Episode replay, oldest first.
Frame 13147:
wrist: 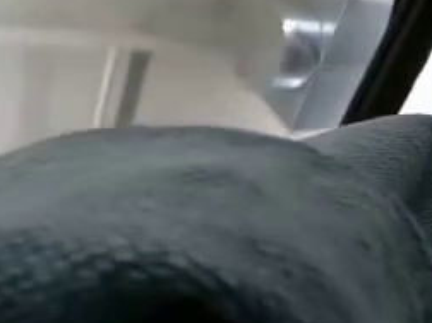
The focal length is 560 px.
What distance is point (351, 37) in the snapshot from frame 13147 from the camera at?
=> 1.29 m
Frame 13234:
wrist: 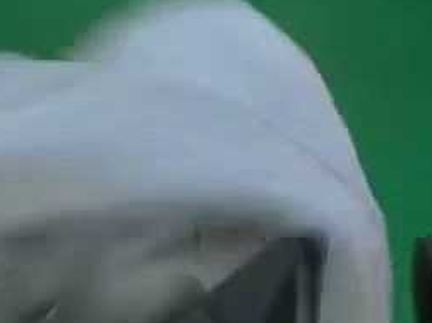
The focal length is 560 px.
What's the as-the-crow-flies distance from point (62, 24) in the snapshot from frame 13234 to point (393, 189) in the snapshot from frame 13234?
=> 0.34 m
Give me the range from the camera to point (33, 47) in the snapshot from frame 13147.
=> 1.23 m
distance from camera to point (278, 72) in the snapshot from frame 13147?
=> 1.32 m
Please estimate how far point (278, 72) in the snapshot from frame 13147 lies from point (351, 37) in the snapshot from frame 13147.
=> 0.19 m
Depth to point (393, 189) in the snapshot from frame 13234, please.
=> 0.49 m
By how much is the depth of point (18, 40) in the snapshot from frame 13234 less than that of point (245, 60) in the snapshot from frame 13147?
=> 0.88 m
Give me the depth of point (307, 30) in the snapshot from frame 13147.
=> 1.28 m
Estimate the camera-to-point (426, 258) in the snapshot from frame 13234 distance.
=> 0.09 m
